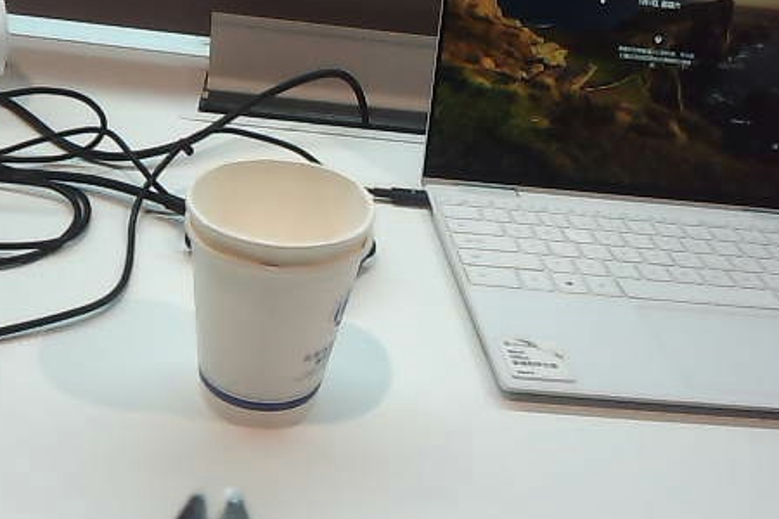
**Can you estimate how long the paper cup is? [inches]**
4.3

**width of the paper cup? [inches]**
2.4

**What distance separates the paper cup from the camera? [inches]**
11.2

